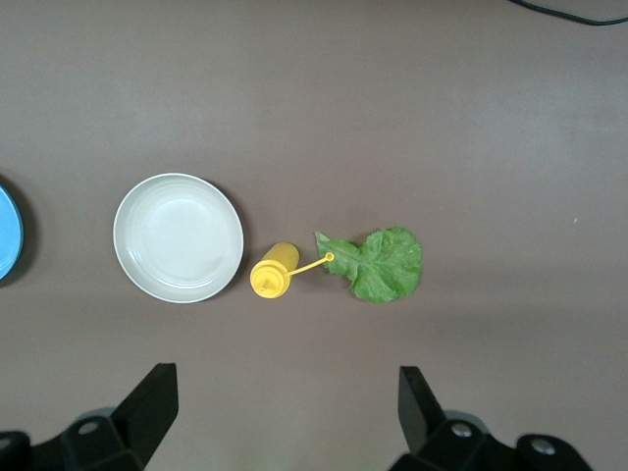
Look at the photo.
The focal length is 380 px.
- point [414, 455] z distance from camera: 9 cm
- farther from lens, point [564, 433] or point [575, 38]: point [564, 433]
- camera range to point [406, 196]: 57 cm
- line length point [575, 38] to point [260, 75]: 45 cm
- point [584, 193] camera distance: 56 cm
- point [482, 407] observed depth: 62 cm
